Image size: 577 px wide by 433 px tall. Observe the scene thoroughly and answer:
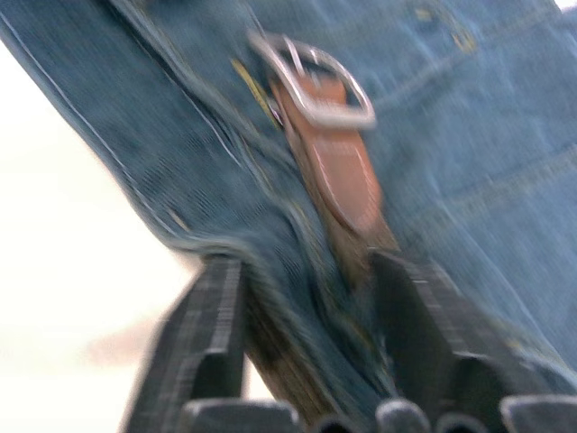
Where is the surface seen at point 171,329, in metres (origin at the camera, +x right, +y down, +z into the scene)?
(-0.021, 0.021, 0.065)

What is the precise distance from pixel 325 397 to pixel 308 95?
0.307ft

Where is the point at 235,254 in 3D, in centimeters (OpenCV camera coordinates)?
(-1.4, 1.1, 9.6)

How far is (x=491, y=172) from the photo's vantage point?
15.0 cm

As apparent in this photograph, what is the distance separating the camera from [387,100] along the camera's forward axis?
0.469ft

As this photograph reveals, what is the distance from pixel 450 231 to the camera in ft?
0.42

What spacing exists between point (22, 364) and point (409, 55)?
0.582 feet

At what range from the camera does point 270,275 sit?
98mm

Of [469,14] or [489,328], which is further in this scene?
[469,14]

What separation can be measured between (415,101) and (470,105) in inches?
1.28

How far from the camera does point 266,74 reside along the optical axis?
0.411 feet

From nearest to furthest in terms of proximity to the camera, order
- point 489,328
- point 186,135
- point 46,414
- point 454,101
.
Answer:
1. point 489,328
2. point 46,414
3. point 186,135
4. point 454,101

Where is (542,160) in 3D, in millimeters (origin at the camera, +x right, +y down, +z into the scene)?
(118, -26, 163)

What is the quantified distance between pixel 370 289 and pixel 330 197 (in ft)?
0.10

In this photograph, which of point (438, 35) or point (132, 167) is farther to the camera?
point (438, 35)

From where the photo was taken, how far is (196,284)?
78 millimetres

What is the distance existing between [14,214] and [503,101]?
0.20 meters

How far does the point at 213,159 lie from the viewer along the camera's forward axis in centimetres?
11.4

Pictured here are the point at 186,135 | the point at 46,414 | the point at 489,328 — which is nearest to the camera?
the point at 489,328

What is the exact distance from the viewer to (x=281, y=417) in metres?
0.05

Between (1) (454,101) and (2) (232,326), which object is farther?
(1) (454,101)

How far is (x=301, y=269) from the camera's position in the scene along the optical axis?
0.351 feet

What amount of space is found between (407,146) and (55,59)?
0.12 metres
